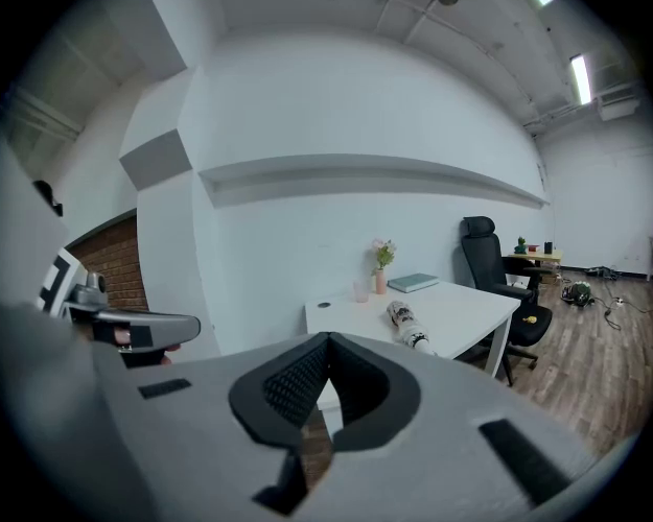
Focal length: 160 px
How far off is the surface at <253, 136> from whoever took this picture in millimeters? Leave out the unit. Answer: 606
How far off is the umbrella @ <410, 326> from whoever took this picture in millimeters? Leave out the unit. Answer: 387
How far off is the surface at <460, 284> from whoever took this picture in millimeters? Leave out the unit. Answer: 1047
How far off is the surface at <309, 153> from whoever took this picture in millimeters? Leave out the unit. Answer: 660
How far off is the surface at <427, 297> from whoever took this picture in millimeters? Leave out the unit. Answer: 656
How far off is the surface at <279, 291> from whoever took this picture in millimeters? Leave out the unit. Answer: 840
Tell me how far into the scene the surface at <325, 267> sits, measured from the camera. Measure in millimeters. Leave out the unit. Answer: 870
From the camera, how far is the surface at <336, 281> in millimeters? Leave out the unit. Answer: 884
